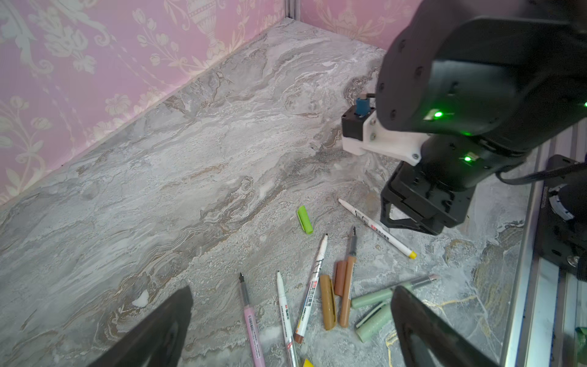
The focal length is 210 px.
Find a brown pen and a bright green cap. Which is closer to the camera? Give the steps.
Brown pen: pixel (351, 259), depth: about 28.4 cm
Bright green cap: pixel (302, 214), depth: about 32.2 cm
Comparison: 28.4 < 32.2
Answer: brown pen
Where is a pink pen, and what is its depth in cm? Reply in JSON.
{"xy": [249, 311], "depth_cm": 25.9}
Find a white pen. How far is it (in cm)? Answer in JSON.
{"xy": [365, 219], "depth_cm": 32.3}
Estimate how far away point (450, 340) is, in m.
0.063
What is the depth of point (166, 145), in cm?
41.8
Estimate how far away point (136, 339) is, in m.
0.065
